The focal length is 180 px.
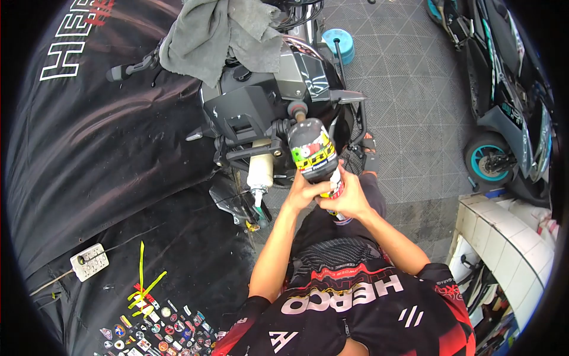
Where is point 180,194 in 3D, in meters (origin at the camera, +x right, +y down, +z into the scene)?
(-0.678, 0.107, 1.039)

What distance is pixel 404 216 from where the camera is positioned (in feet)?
4.112

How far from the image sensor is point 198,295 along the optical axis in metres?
1.036

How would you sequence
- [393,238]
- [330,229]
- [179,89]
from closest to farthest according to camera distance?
1. [393,238]
2. [330,229]
3. [179,89]

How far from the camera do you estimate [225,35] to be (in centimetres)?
31.0

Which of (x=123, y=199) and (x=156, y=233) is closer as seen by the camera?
(x=123, y=199)

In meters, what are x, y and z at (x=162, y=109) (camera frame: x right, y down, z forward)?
(-0.736, -0.412, 0.858)

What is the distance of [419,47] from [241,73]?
1585mm

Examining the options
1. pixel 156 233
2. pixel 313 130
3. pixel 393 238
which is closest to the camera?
pixel 313 130

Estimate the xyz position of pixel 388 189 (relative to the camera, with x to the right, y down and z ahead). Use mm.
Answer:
(812, 91, 1267)

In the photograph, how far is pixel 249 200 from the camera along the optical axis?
5.187 ft

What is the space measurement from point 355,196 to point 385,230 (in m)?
0.105

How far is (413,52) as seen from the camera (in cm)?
94.9

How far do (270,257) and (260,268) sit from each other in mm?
37

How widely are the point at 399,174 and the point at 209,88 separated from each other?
1374mm

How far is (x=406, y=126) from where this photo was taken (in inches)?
44.07

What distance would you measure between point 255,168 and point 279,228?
152 millimetres

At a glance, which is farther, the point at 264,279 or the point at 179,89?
the point at 179,89

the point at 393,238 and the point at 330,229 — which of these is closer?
the point at 393,238

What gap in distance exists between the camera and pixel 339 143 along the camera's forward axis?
580mm

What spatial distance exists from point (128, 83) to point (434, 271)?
58.74 inches

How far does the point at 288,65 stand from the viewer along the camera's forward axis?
1.205 feet

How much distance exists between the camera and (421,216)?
1.188 metres
